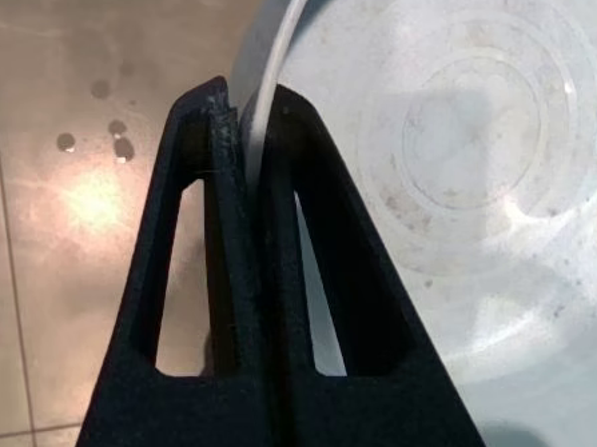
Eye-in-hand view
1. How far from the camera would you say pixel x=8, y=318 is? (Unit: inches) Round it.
44 in
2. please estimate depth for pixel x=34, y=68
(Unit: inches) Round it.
44 in
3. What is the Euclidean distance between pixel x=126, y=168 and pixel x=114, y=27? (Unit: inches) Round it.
8 in
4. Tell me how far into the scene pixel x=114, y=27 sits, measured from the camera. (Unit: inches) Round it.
45 in
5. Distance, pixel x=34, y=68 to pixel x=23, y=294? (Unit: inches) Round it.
12 in
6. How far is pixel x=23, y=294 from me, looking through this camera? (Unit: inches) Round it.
44 in
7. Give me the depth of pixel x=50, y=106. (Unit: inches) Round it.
45 in
